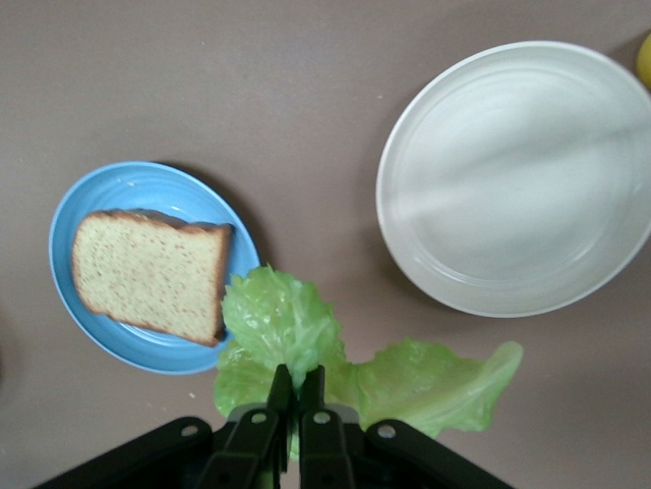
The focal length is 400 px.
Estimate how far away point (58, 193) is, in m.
0.363
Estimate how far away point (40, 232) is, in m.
0.379
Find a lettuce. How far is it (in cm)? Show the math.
Location: (414, 382)
Edges: (233, 339), (516, 368)
Apparent size = sqrt((516 - 233)**2 + (368 - 339)**2) = 284 px
True size ~ 12.1 cm
Depth = focal length * true size / apparent size = 400 * 12.1 / 284 = 17.0 cm
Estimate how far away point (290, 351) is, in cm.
15.4
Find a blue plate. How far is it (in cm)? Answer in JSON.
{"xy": [129, 183], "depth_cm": 33.4}
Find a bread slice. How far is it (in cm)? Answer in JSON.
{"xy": [148, 269], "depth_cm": 34.6}
